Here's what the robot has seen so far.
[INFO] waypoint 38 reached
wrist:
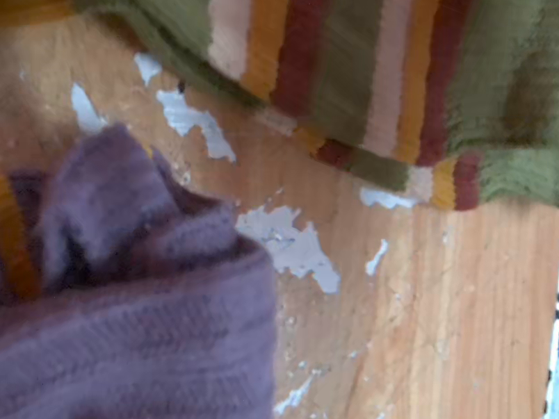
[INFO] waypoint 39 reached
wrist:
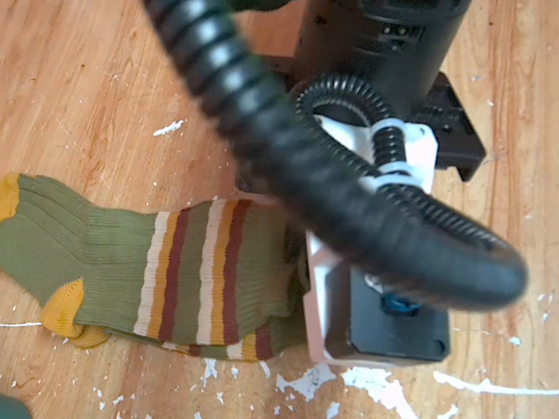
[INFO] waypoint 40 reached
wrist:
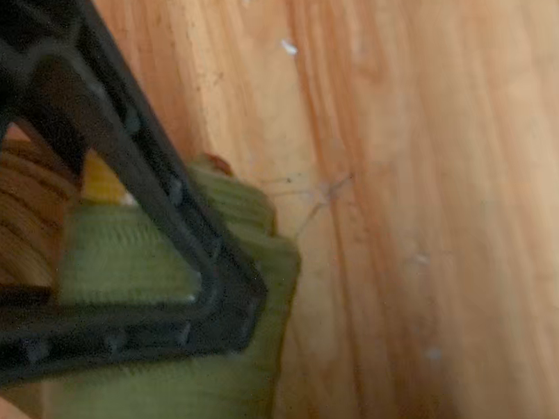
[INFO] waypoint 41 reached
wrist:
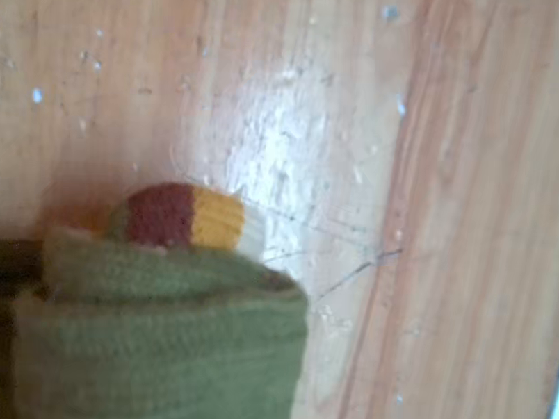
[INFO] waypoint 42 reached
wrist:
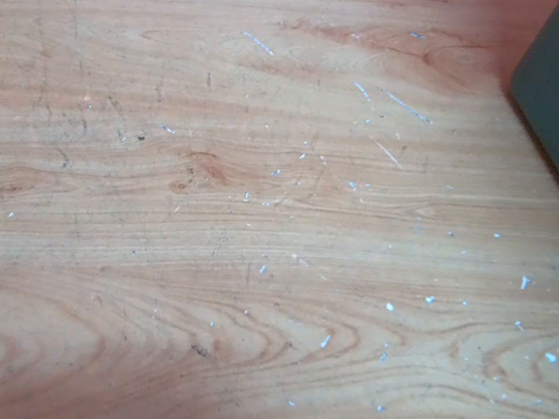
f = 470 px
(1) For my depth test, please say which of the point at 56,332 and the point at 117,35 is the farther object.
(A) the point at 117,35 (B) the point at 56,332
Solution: A
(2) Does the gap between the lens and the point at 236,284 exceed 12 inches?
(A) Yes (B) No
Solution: B
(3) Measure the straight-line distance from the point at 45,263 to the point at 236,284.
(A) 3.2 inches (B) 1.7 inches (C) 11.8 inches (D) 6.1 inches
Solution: A
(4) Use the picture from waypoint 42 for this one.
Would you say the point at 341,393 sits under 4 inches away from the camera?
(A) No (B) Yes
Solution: A
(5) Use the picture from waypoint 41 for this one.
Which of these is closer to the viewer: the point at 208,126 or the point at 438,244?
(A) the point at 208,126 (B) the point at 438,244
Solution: A
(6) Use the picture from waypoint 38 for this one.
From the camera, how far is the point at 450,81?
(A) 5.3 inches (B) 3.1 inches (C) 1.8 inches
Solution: A
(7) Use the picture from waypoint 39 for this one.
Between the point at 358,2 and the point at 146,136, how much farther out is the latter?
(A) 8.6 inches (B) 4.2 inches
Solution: A
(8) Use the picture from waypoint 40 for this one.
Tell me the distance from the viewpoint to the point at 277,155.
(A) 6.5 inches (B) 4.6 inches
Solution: B
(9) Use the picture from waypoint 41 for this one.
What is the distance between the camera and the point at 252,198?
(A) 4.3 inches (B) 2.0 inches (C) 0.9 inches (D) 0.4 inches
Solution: A
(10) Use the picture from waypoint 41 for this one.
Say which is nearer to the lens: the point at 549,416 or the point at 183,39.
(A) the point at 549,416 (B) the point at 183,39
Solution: B
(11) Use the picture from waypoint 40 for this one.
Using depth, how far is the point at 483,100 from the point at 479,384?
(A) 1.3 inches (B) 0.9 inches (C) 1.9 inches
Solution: C
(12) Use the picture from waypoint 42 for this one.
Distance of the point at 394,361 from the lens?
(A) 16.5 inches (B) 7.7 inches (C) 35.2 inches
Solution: B
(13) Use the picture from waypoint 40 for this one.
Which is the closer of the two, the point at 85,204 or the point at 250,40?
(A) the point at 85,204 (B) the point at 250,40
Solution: A
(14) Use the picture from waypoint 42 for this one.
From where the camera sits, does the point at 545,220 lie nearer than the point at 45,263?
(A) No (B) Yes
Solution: A
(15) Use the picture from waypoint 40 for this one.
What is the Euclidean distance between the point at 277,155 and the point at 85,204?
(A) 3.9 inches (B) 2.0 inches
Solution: B
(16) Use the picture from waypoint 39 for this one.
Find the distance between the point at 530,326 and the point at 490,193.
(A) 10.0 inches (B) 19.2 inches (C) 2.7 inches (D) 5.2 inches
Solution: C
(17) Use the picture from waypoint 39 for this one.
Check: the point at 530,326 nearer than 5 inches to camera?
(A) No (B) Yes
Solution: A
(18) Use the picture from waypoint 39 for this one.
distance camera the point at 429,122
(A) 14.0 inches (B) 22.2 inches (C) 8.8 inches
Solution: C
